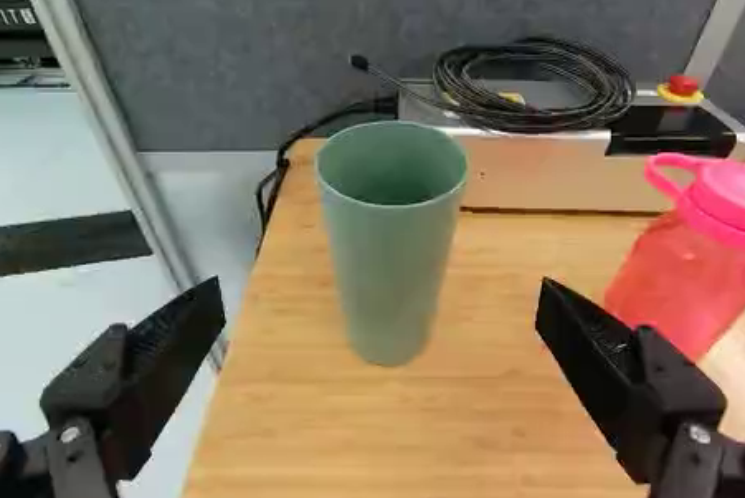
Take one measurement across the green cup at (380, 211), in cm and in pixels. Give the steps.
Actual size ≈ 16.2 cm
Edge pixels: (351, 342), (401, 123)
Apparent size = √((401 − 351)² + (342 − 123)²) = 225 px
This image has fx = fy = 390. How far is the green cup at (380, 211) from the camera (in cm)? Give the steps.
Depth = focal length × actual size / apparent size = 390 × 16.2 / 225 = 28.1 cm
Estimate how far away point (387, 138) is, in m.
0.26
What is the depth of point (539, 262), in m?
0.38
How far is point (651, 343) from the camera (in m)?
0.12
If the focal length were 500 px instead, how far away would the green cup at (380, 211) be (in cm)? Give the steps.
Depth = focal length × actual size / apparent size = 500 × 16.2 / 225 = 36.0 cm
